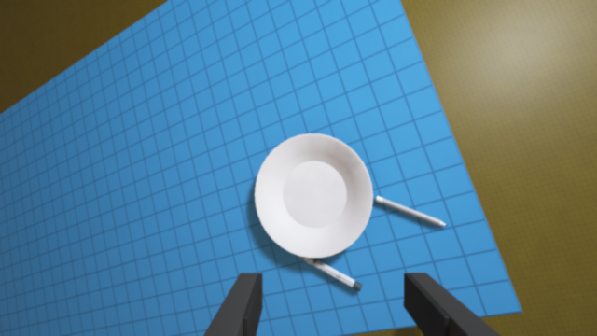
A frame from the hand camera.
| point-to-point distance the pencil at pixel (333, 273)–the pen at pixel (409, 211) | 139 mm |
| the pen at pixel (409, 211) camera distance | 371 mm |
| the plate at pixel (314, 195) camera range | 423 mm |
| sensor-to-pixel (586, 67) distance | 872 mm |
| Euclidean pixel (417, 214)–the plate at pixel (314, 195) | 147 mm |
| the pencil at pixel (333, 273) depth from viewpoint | 400 mm |
